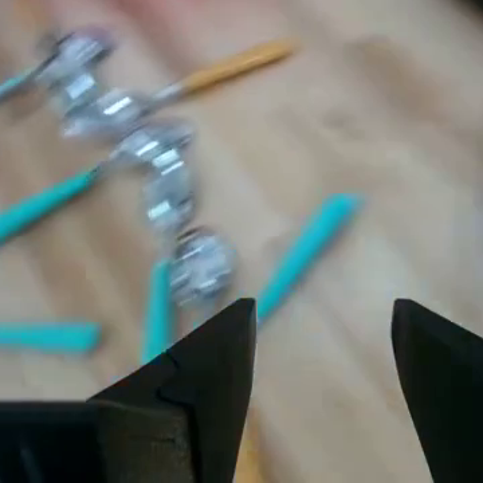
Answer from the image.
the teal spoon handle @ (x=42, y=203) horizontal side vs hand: left
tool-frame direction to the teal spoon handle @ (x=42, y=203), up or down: down
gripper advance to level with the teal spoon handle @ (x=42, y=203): 22.9 cm
